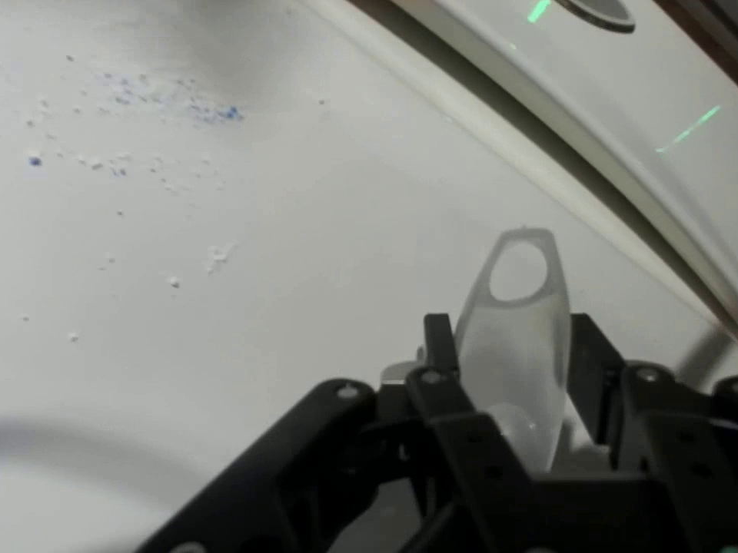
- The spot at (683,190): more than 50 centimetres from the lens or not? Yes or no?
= No
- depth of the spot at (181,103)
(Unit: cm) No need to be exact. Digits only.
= 17
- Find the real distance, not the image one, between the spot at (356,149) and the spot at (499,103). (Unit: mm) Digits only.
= 63
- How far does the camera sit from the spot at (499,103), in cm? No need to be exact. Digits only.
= 21
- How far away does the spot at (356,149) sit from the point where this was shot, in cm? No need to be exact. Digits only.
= 18
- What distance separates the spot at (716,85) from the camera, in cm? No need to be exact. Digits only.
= 27
